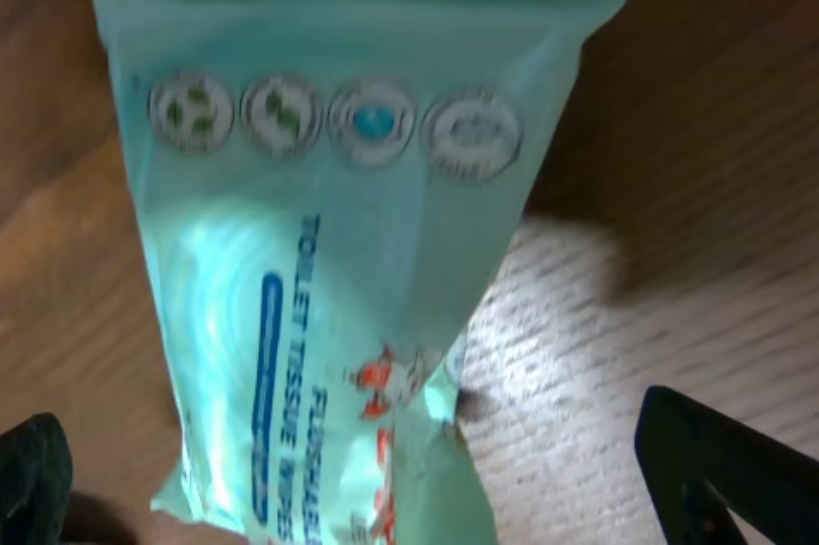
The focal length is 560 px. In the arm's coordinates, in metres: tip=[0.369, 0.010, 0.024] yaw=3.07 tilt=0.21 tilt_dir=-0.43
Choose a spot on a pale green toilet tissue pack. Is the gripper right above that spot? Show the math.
Pale green toilet tissue pack: at (342, 68)
Spot straight below the gripper: (339, 448)
Error right in the image ~ -0.001 m
Error up in the image ~ 0.061 m
Image right, in the arm's axes = (cos(yaw), sin(yaw)) = (cos(3.07), sin(3.07)) = (-0.997, 0.072)
Image up, in the arm's axes = (-sin(yaw), cos(yaw)) = (-0.072, -0.997)
Move = error right * image right + error up * image up = -0.001 * (-0.997, 0.072) + 0.061 * (-0.072, -0.997) = (-0.003, -0.061) m
New position = tip + move = (0.369, 0.010) + (-0.003, -0.061) = (0.366, -0.051) m
Length of the move = sqrt((-0.003)**2 + (-0.061)**2) = 0.061 m
Lined up (within 0.02 m)? 0.061 >= 0.02, so no
